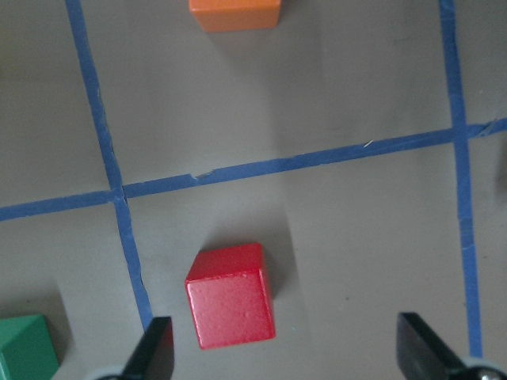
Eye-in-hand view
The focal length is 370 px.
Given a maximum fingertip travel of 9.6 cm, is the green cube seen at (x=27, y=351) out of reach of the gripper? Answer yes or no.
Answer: Yes
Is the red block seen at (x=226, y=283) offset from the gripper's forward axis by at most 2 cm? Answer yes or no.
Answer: No
